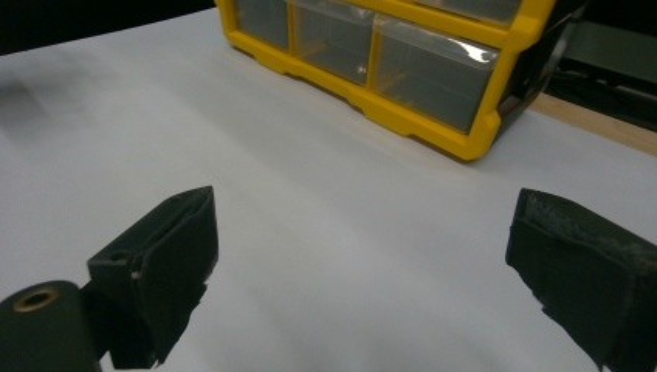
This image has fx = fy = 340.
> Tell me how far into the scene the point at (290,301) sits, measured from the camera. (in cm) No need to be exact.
22cm
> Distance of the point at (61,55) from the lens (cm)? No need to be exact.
47cm
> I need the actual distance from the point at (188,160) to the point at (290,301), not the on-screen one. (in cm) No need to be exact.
17cm
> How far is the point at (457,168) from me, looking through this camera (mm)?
315mm
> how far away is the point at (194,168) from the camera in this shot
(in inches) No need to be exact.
12in
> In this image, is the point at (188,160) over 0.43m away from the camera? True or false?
False
